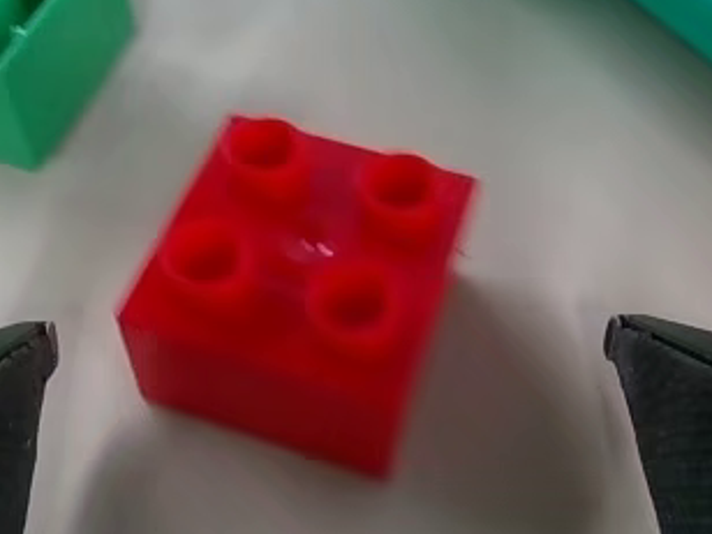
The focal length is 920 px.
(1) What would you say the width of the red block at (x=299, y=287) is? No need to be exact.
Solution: That'd be about 30 millimetres.
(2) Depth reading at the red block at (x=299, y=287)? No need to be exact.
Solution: Somewhere near 96 millimetres.
